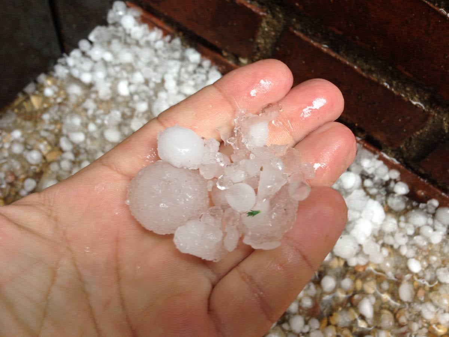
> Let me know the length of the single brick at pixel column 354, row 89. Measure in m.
Roughly 0.185 m
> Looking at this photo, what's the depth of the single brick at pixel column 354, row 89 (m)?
Roughly 0.716 m
